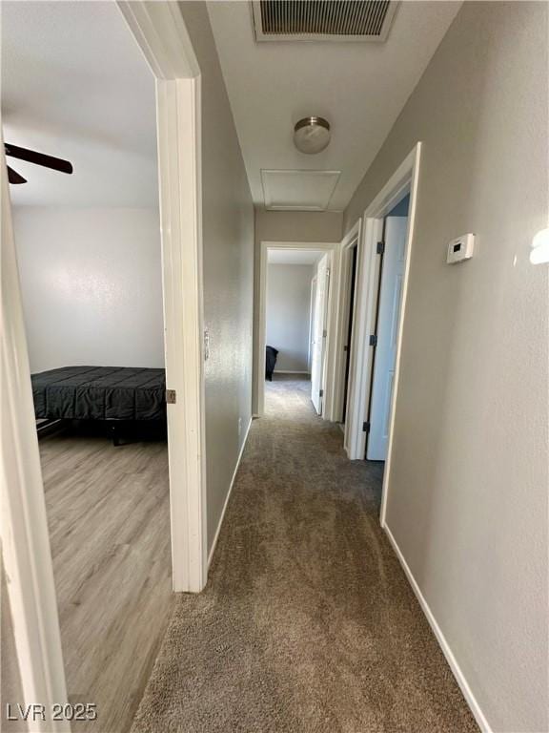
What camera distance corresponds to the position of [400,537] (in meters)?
1.55

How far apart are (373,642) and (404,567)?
0.43 meters

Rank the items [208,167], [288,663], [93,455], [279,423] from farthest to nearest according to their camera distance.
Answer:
[279,423]
[93,455]
[208,167]
[288,663]

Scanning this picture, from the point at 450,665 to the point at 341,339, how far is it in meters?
2.74

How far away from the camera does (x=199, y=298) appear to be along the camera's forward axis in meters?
1.15

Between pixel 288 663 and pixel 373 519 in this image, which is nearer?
pixel 288 663

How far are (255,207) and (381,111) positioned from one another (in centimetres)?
175

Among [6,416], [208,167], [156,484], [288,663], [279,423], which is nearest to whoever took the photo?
[6,416]

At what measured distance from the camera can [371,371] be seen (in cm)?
250

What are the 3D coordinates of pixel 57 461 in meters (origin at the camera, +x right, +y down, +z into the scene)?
(-1.82, 0.80, 2.47)

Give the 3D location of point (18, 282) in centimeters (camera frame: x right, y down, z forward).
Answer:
(-39, -13, 45)

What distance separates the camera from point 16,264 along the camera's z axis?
0.45 meters

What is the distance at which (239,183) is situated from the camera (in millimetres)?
2143

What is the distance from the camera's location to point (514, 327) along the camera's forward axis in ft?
2.80

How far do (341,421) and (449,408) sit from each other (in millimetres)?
2505

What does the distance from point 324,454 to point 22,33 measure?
10.3 ft

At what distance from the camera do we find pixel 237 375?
2.37m

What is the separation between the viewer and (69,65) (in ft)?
4.88

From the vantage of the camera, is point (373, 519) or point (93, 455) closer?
point (373, 519)

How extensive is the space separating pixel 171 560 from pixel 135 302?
317 centimetres

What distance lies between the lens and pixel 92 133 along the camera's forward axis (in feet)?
6.79

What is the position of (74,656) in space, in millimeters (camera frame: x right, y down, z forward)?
(-747, 1083, 1102)
